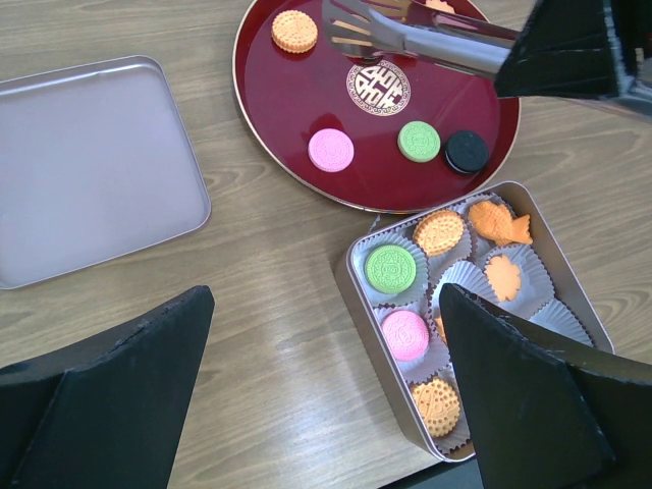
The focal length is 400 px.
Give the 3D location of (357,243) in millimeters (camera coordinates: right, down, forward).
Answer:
(22, -3, 314)

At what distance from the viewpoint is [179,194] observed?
1.169 ft

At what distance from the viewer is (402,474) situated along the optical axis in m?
0.332

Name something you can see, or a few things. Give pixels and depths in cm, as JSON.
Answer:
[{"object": "green cookie", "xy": [419, 141], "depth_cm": 40.2}, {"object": "orange cookie", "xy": [293, 31], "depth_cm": 40.4}, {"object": "tin", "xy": [351, 295], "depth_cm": 33.0}, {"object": "black cookie", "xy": [468, 151], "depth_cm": 40.3}, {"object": "plate", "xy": [295, 107], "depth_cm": 39.4}, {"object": "pink cookie", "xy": [331, 150], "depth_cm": 38.4}]

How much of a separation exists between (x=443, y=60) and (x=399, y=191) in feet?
0.480

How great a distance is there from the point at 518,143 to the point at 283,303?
0.310 m

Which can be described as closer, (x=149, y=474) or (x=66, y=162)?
(x=149, y=474)

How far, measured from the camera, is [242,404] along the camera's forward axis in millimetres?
324

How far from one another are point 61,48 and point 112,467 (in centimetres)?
42.5

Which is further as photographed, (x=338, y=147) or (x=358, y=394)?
(x=338, y=147)

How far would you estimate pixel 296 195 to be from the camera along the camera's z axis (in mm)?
377

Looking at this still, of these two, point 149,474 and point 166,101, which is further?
point 166,101

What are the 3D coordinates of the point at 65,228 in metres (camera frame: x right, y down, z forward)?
(-0.222, -0.016, 0.332)

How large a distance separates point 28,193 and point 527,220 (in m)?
0.437

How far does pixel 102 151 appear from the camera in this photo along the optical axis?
1.159 feet

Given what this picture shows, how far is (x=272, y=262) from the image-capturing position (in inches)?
14.06

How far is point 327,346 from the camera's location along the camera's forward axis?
0.347m

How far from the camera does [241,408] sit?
32.3 centimetres
